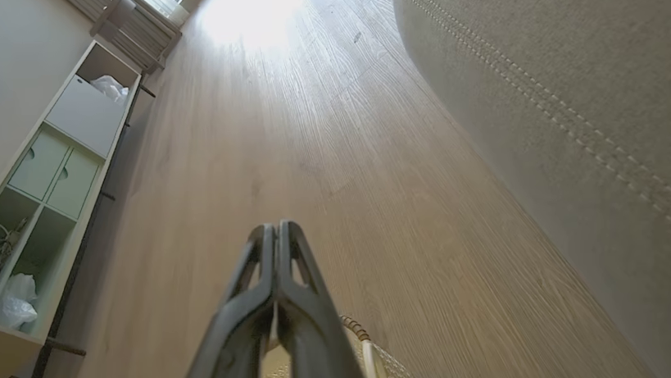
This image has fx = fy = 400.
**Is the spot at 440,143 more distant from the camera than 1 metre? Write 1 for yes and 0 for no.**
0

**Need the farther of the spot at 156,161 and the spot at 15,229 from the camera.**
The spot at 156,161

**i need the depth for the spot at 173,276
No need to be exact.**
About 1.1 metres

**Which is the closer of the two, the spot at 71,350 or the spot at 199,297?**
The spot at 199,297

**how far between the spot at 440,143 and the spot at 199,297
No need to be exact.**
About 0.7 metres

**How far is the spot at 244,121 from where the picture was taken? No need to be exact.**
About 1.3 metres

